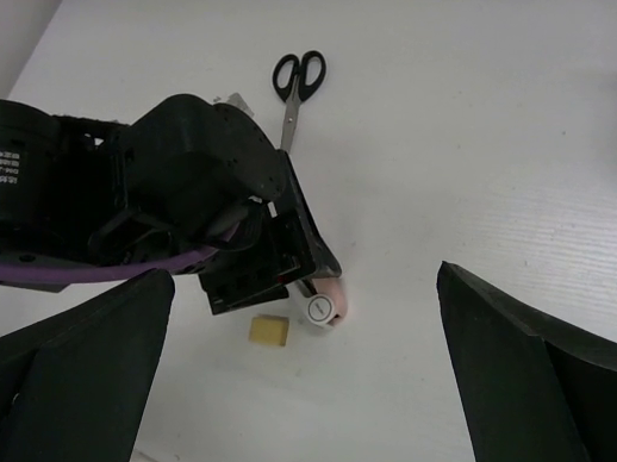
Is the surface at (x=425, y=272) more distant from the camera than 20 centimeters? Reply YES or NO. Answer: YES
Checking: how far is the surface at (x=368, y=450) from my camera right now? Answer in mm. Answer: 367 millimeters
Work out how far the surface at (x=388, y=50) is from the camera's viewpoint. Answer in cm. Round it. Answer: 49 centimeters
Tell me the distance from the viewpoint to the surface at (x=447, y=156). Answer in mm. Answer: 425 millimeters
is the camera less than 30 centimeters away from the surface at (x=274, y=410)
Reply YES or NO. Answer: NO
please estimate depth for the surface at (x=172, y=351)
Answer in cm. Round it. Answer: 47 centimeters
